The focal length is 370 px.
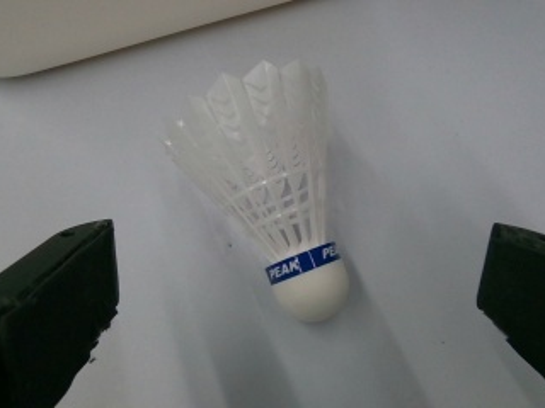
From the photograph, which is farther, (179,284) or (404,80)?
(404,80)

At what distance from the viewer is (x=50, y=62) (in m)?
0.178

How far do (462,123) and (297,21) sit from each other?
0.105 meters

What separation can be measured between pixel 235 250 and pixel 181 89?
0.092 metres

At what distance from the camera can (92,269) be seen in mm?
67

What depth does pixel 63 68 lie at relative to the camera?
7.64 inches

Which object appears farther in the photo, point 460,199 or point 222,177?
point 460,199

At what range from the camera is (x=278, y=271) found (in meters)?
0.119

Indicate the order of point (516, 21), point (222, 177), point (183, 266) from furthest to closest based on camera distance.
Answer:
point (516, 21), point (183, 266), point (222, 177)

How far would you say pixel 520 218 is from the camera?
151mm

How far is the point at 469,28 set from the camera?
20.3cm

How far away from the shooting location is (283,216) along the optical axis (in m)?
0.119

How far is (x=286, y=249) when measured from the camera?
0.120 meters

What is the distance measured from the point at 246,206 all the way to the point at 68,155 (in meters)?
0.101

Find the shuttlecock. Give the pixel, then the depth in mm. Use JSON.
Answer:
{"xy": [283, 196], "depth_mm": 119}

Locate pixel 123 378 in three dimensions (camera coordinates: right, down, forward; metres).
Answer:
(-0.051, 0.060, 0.124)

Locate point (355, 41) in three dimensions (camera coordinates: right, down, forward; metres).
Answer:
(0.044, -0.087, 0.199)

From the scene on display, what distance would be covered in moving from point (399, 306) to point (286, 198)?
0.059m
